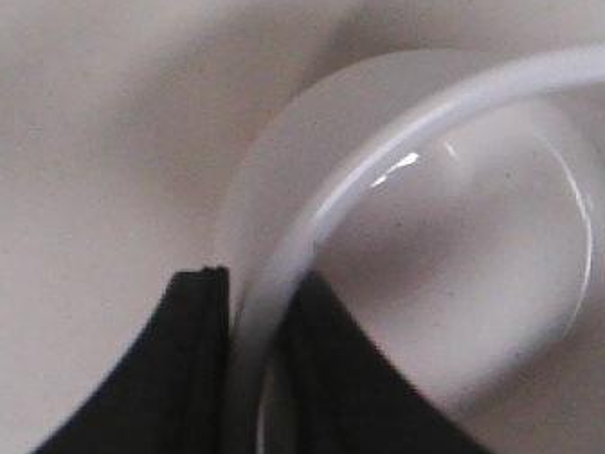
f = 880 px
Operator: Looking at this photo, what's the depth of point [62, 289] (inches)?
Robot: Its depth is about 7.8 in.
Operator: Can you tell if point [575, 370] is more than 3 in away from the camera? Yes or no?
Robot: Yes
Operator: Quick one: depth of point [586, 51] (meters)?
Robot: That's 0.101 m.
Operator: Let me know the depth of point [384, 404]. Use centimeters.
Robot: I'd estimate 8.7 cm.
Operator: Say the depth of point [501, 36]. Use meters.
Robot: Maybe 0.204 m.
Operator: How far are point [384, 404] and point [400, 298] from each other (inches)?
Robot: The distance is about 4.4 in.
